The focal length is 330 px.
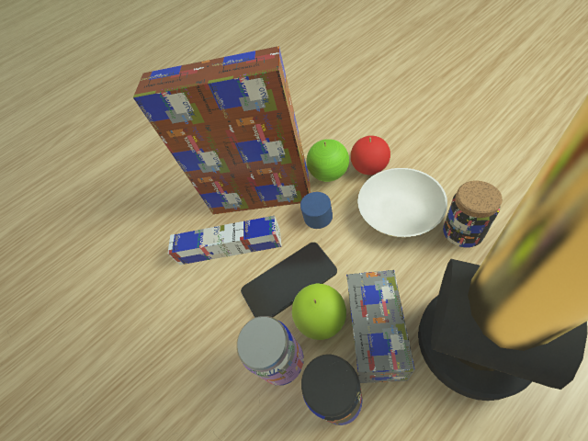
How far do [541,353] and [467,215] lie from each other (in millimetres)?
209

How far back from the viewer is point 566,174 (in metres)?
0.168

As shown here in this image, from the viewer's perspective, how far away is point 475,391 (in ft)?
1.296

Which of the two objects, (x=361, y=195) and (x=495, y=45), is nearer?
(x=361, y=195)

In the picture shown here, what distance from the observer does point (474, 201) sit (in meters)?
0.461

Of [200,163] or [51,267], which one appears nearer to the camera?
[200,163]

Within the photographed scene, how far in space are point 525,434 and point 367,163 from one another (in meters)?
0.438

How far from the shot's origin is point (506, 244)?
0.785 feet

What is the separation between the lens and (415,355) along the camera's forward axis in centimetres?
46.0

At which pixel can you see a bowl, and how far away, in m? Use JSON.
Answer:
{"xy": [402, 202], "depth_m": 0.596}

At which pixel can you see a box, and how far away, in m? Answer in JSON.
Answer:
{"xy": [230, 129], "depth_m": 0.488}

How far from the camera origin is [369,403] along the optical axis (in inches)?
17.25

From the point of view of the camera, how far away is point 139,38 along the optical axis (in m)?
1.192

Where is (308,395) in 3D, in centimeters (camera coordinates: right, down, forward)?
(1.4, 17.5, 33.0)

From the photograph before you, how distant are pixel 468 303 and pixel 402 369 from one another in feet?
0.365

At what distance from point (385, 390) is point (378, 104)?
0.591 meters

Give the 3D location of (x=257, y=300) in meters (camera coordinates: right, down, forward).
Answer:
(-0.059, 0.131, 0.539)

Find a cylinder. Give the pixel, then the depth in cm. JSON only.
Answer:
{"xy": [316, 209], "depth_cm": 57.5}

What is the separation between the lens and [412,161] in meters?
0.649

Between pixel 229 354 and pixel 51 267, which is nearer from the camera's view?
pixel 229 354

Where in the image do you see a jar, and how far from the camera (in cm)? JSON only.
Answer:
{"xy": [471, 213], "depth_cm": 45.9}
